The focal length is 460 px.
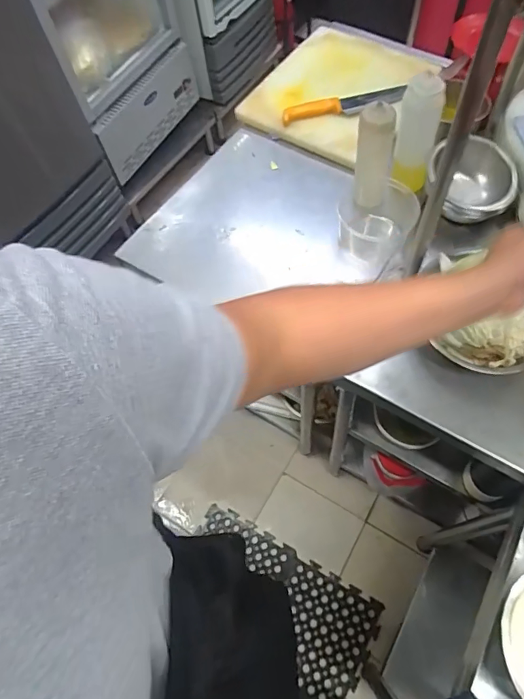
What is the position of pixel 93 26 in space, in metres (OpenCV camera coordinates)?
(-0.496, -0.971, 1.382)

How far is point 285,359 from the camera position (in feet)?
1.345

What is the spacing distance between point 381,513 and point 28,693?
4.509ft

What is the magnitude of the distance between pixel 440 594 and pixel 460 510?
258 mm

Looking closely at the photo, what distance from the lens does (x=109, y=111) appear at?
1499mm

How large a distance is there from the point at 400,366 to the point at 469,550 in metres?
0.838

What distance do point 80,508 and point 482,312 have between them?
40.8cm

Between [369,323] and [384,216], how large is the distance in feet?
1.714

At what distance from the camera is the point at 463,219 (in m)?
0.767

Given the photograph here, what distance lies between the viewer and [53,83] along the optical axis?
127.5cm

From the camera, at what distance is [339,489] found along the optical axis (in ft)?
4.784

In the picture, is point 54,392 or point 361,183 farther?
point 361,183

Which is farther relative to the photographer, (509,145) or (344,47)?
(344,47)

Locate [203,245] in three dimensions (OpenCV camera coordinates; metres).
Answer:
(-0.105, -0.200, 0.876)

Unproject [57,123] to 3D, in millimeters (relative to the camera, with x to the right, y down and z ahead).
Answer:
(-595, -674, 1389)

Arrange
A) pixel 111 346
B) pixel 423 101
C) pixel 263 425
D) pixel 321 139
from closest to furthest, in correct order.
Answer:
pixel 111 346, pixel 423 101, pixel 321 139, pixel 263 425

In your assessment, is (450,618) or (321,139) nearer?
(321,139)

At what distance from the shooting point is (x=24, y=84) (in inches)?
51.28

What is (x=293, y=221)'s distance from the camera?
2.874ft

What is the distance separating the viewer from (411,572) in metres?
1.324

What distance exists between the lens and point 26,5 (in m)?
1.081

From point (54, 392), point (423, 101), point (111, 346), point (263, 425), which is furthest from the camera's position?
point (263, 425)

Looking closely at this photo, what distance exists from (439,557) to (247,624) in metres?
0.970
